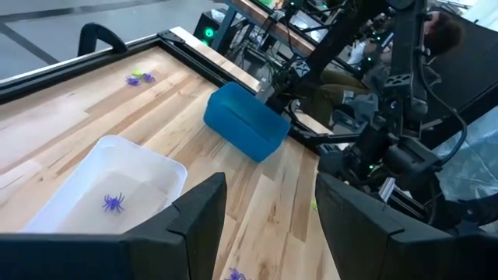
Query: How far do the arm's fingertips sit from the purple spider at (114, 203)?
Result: 12.7 inches
